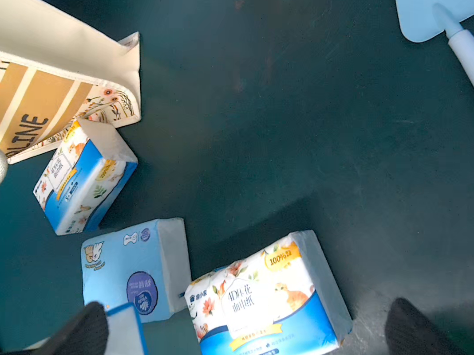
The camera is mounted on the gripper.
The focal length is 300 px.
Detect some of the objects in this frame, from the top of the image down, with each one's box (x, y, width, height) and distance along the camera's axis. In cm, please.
blue white tissue pack: [33, 119, 105, 116], 39.3 cm
blue white tissue pack: [81, 218, 110, 105], 34.4 cm

